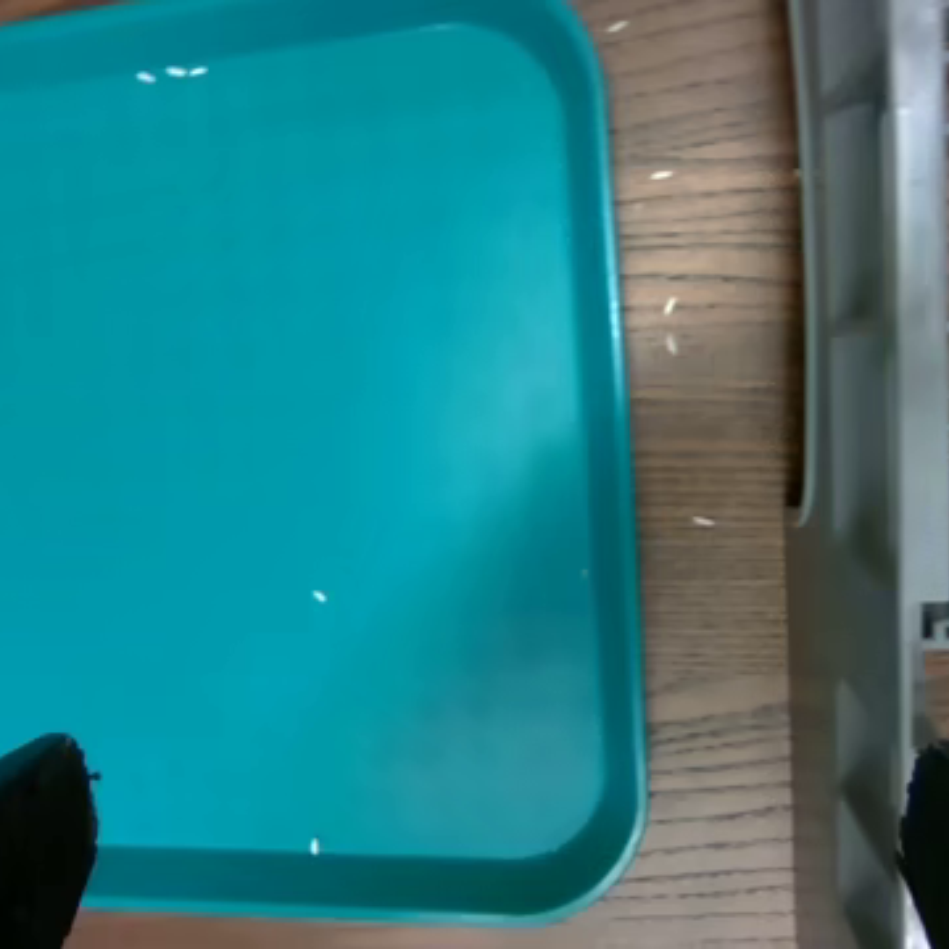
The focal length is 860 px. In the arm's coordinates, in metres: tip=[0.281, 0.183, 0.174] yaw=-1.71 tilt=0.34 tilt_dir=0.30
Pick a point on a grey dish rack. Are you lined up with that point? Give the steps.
Grey dish rack: pixel (887, 604)
Where the gripper would land: (585, 514)
Offset right in the picture ≈ 0.066 m
Offset up in the picture ≈ -0.001 m
Picture right, in the arm's axes = (cos(yaw), sin(yaw)) = (cos(-1.71), sin(-1.71)) = (-0.139, -0.990)
Picture up, in the arm's axes = (-sin(yaw), cos(yaw)) = (0.990, -0.139)
Move = offset right × picture right + offset up × picture up = 0.066 × (-0.139, -0.990) + (-0.001) × (0.990, -0.139) = (-0.010, -0.065) m
Goal = tip + move = (0.281, 0.183) + (-0.010, -0.065) = (0.271, 0.118) m
Distance to move = √((-0.010)² + (-0.065)²) = 0.066 m
Lined up (within 0.02 m)? 0.066 ≥ 0.02, so no
